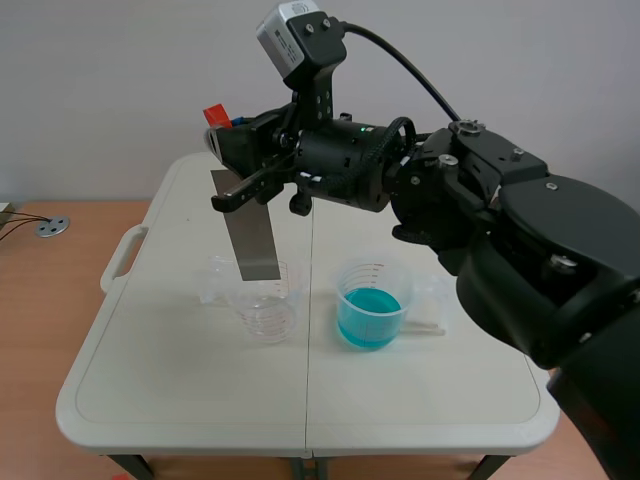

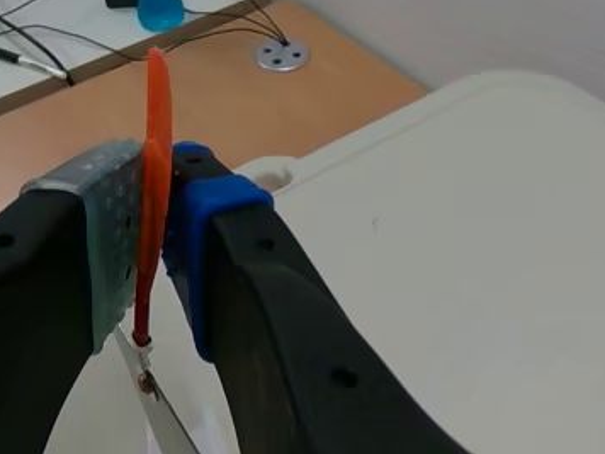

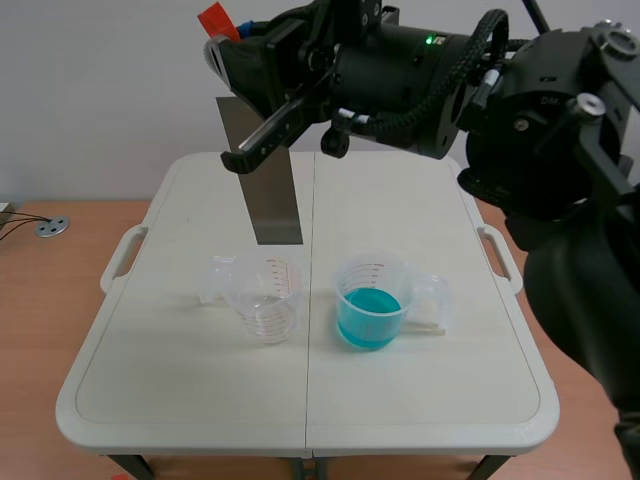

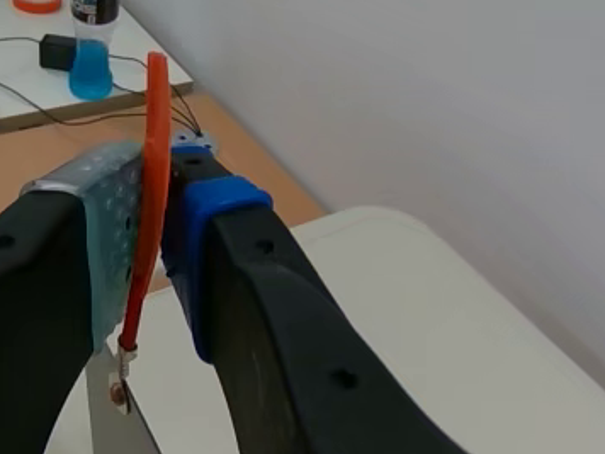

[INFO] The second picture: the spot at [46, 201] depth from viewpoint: 94 mm.
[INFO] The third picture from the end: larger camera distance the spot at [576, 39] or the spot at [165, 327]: The spot at [576, 39].
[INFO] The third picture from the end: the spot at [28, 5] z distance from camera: 990 mm.
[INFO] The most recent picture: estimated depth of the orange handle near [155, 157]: 115 mm.
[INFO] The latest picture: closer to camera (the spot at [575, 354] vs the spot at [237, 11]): The spot at [575, 354].
